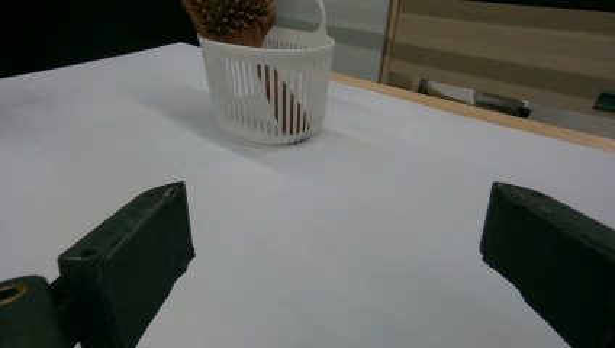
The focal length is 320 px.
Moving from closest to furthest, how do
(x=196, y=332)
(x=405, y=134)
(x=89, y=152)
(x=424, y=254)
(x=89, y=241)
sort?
(x=89, y=241)
(x=196, y=332)
(x=424, y=254)
(x=89, y=152)
(x=405, y=134)

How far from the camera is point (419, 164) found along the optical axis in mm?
300

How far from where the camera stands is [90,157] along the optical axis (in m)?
0.295

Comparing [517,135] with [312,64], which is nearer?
[312,64]

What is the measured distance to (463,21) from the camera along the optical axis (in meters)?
1.214

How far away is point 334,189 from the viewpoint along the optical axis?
0.869 feet

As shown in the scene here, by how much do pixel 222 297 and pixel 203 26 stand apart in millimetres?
245

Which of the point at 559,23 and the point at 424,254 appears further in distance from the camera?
the point at 559,23

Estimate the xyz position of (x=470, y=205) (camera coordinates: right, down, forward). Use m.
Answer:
(0.131, 0.025, 0.252)

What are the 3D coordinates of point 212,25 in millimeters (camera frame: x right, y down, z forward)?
(-89, -139, 295)

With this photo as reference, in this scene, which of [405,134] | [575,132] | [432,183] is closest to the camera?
[432,183]

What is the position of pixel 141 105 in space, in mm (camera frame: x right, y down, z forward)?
(-210, -87, 399)

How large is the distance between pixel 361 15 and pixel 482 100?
0.951 meters

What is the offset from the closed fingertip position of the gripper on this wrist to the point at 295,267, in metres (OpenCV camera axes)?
(-0.016, 0.053, 0.086)

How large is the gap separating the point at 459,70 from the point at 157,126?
1.315 m

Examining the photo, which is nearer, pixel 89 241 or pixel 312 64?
pixel 89 241

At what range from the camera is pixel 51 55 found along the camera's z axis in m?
0.650

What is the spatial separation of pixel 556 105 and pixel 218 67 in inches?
53.33

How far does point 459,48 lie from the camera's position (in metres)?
1.273

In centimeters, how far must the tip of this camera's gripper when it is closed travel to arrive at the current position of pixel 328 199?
14.3

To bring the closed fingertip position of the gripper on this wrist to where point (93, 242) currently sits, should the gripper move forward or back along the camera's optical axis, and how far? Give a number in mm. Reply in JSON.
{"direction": "back", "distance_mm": 52}

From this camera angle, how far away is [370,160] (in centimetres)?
30.5

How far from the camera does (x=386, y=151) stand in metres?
0.319

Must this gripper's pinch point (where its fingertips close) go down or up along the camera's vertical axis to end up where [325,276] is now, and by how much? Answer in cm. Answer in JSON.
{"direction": "down", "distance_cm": 5.7}

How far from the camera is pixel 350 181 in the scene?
27.4 cm

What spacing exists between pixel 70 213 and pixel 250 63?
181 mm

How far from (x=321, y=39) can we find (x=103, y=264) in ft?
0.972
